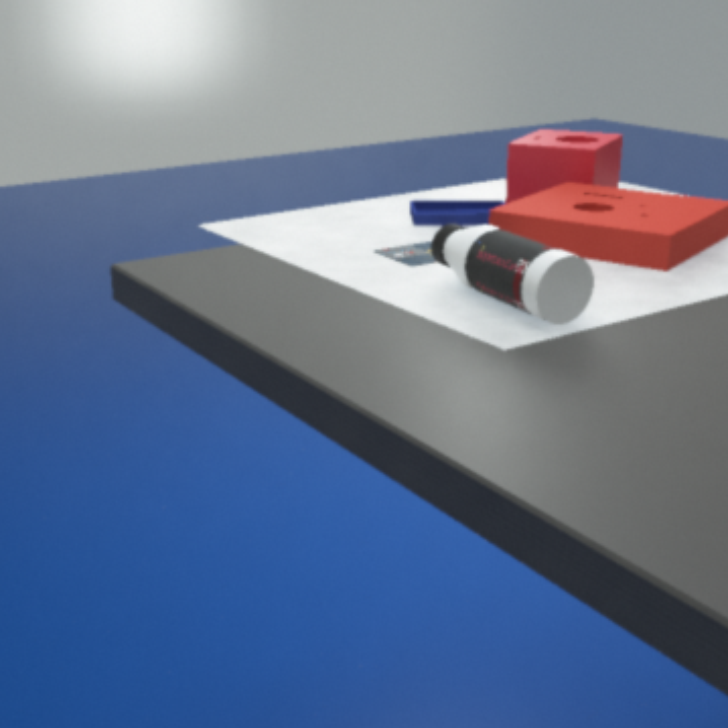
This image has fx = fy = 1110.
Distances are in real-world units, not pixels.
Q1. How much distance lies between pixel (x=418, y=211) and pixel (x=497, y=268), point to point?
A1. Around 11.2 inches

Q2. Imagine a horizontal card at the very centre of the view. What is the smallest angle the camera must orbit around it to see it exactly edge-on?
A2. Around 20 deg

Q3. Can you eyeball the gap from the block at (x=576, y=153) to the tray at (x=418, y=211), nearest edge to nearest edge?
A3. Around 0.9 inches

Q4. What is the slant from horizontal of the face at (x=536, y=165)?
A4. Around 90 deg

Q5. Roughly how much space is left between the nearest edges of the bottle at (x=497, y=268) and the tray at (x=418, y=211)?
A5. Around 5.7 inches

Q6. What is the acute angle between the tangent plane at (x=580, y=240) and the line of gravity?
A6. Around 0 deg

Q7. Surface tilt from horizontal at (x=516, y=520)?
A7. Around 90 deg

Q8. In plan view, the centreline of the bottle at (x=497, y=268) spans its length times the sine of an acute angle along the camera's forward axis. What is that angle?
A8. Around 61 deg

